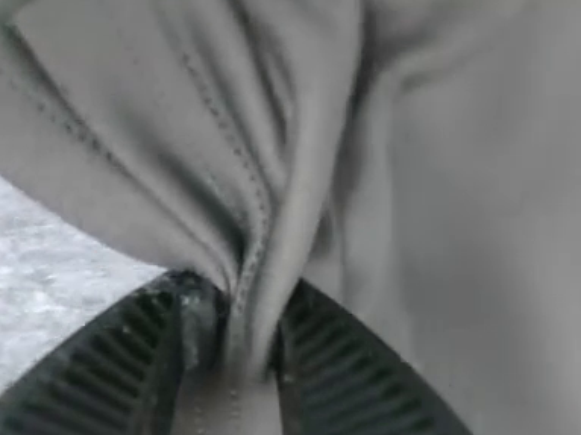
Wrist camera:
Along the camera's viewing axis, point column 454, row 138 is 151 millimeters out.
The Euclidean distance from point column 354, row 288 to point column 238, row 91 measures 58 millimeters.
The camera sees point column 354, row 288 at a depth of 164 millimeters.
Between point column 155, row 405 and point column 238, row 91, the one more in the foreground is point column 155, row 405.
